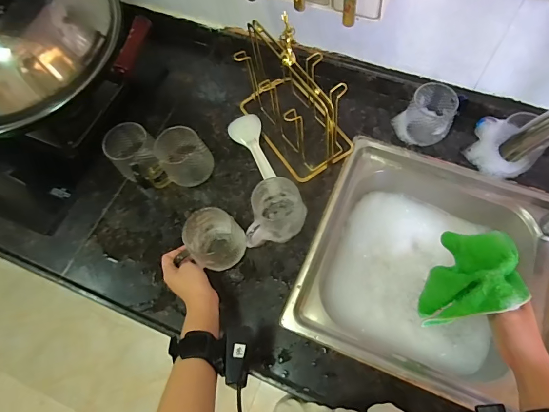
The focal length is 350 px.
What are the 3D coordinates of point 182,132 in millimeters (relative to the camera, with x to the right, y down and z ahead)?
(-162, -132, 652)

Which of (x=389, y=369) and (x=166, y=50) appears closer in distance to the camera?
(x=389, y=369)

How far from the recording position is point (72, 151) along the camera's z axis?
2.472 ft

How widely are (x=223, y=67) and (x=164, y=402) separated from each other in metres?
0.66

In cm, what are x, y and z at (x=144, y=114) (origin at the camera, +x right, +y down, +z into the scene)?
(-26.8, -19.2, 76.6)

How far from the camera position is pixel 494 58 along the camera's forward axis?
1.883 ft

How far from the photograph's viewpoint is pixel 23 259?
0.67m

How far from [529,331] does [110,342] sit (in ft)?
4.82

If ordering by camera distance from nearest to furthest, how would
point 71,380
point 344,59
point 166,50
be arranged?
1. point 344,59
2. point 166,50
3. point 71,380

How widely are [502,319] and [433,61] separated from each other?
0.47 m

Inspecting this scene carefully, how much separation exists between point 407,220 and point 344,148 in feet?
0.69

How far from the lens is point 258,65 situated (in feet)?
2.37

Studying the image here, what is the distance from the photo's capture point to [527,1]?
1.539 feet

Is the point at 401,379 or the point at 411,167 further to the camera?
the point at 411,167

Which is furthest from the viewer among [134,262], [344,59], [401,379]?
[344,59]

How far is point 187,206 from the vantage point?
67.0 cm

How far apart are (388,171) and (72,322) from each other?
4.276 ft

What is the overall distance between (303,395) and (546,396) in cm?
31.3

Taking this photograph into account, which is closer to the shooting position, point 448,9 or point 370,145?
point 448,9

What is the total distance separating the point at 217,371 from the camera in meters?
0.45

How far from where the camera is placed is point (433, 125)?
62.2 centimetres

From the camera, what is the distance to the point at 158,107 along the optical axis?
777 mm

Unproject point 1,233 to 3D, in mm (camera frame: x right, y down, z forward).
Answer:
(-477, 48, 677)
